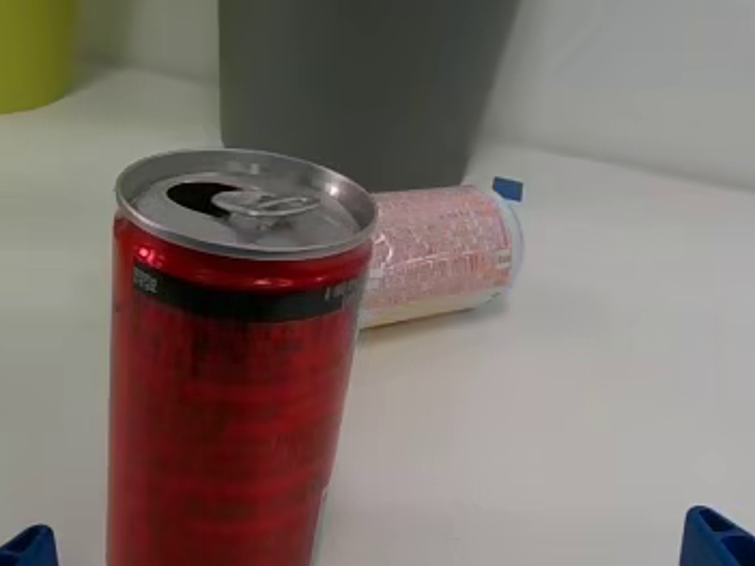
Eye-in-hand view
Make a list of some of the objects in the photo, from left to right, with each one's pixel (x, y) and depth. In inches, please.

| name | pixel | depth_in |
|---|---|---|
| pink can | [442, 250] | 12.9 |
| blue tape piece | [510, 190] | 20.7 |

